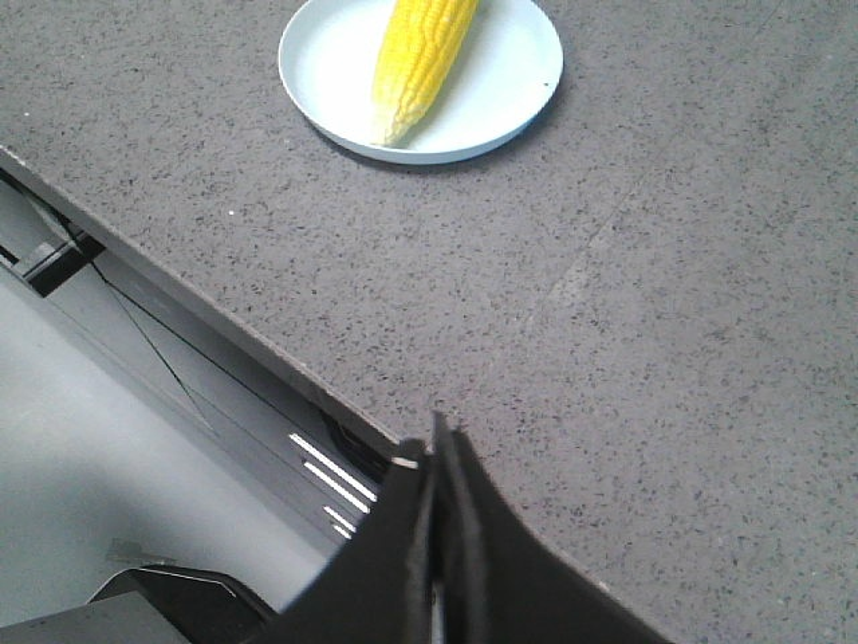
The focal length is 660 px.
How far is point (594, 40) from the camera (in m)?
0.470
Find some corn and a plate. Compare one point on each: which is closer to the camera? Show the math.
Corn: at (426, 30), depth ≈ 40.0 cm
Plate: at (504, 74), depth ≈ 44.5 cm
Depths: 40.0 < 44.5
Answer: corn
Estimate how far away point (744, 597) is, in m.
0.280
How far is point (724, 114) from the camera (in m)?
0.433
